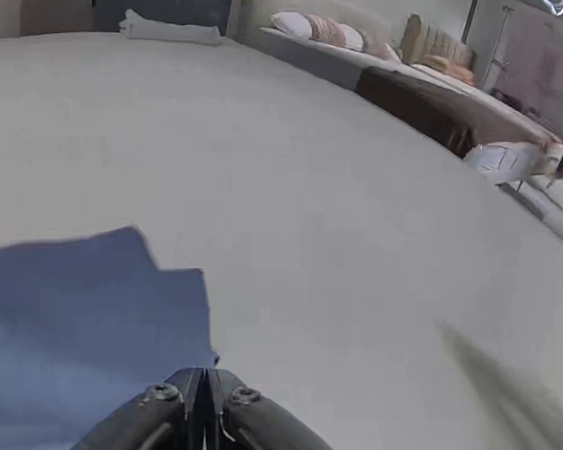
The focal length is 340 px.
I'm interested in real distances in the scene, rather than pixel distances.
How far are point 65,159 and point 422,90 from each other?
5.724ft

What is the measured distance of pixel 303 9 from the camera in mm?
2689

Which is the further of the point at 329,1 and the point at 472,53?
the point at 472,53

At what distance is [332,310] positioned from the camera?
0.679 ft

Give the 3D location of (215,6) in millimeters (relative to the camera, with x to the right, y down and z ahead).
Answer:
(-489, -1900, 2517)

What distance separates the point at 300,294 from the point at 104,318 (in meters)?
0.116

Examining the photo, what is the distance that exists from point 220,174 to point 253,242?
89 millimetres

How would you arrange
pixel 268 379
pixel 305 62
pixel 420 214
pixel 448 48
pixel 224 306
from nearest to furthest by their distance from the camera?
pixel 268 379, pixel 224 306, pixel 420 214, pixel 305 62, pixel 448 48

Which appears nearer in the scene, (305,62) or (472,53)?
(305,62)

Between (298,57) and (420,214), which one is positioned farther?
(298,57)

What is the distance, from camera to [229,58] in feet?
2.712

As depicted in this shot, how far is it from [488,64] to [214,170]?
23.320ft

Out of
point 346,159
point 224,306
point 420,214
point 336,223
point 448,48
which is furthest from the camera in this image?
point 448,48

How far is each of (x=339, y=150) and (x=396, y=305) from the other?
248 mm

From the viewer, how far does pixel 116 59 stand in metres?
0.596

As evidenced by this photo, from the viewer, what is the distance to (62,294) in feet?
0.492

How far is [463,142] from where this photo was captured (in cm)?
145.2

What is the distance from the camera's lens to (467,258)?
1.040 feet

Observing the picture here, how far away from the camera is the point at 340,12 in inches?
115.77

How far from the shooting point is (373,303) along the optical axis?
22.4 cm

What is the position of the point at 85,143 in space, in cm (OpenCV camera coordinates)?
(-18.5, -8.1, 28.1)

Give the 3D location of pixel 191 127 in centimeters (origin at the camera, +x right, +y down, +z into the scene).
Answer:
(-10.0, -11.3, 36.6)

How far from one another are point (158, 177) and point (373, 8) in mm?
4104
